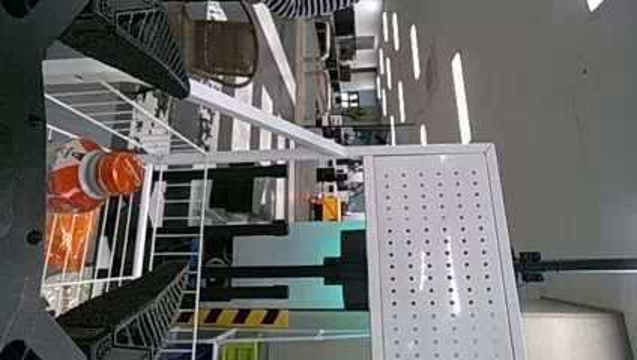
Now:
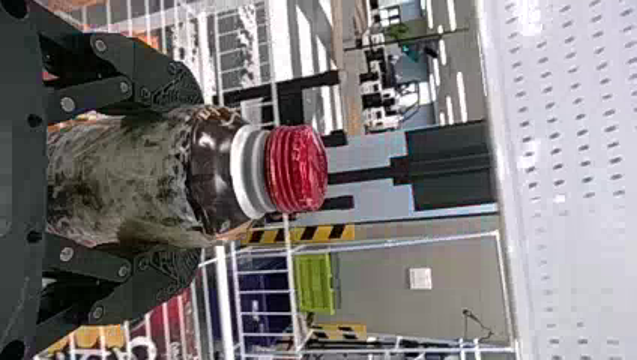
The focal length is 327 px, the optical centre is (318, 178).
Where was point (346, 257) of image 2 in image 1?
[276, 346]
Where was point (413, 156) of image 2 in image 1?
[345, 258]
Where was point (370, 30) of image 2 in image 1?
[330, 112]
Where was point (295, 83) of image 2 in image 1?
[246, 171]
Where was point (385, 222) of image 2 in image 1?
[319, 311]
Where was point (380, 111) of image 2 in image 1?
[333, 185]
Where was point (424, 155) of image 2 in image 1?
[354, 258]
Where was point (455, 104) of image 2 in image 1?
hidden
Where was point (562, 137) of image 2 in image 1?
[420, 319]
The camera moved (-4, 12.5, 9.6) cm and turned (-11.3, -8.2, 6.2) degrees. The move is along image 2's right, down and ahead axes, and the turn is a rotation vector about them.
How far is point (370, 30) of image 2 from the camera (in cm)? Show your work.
Match in image 1: (330, 112)
Lens distortion: small
Without the rotation = (330, 112) rotated by (11.3, 8.2, -6.2) degrees = (368, 36)
Parallax in y = 36 - 30 = 6 px, too small to triangulate
Depth by eye: about 820.5 cm
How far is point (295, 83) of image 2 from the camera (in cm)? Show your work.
Match in image 1: (246, 171)
Lens distortion: small
Without the rotation = (246, 171) rotated by (11.3, 8.2, -6.2) degrees = (289, 112)
Parallax in y = 112 - 83 = 29 px
Pixels from centre = 112 - 178 = -66 px
Depth = (focal length * move down - pixels from centre * move ahead) / parallax = (327 * 12.5 - (-66) * 9.6) / 29 = (4087.5 - (-633.6)) / 29 = 4721.1 / 29 = 162.8 cm
